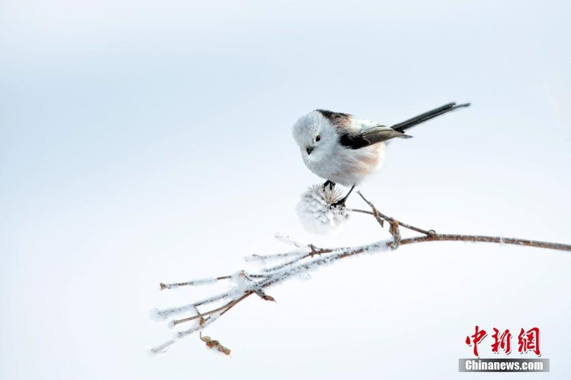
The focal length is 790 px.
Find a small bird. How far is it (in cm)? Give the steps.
Pixel: (350, 143)
Endpoints: (302, 155), (469, 104)
Size in pixels = √((469 − 302)² + (155 − 104)²) = 175 px
True size ≈ 13.2 cm
Depth = focal length × true size ÷ size in pixels = 790 × 13.2 ÷ 175 = 59.6 cm
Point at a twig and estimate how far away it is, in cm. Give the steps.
Pixel: (392, 219)
Endpoints: (357, 193), (431, 235)
Size in pixels = √((431 − 357)² + (235 − 193)²) = 85 px
True size ≈ 5.2 cm
Depth = focal length × true size ÷ size in pixels = 790 × 5.2 ÷ 85 = 48.3 cm
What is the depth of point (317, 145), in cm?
58.1
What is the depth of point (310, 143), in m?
0.578
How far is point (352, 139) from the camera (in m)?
0.609
